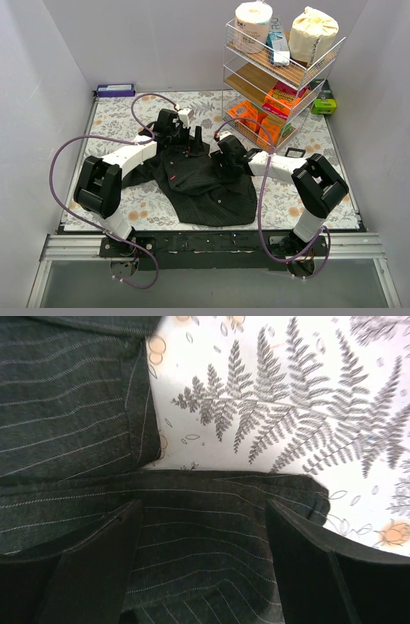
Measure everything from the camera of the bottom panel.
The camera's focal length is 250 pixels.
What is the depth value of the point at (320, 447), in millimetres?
168 millimetres
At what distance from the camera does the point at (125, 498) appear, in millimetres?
143 millimetres
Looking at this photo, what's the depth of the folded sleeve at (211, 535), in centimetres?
15.9 centimetres
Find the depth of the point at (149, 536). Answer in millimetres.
150 millimetres
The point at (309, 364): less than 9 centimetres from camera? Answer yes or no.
No
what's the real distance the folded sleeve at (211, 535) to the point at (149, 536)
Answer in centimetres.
3.8 centimetres
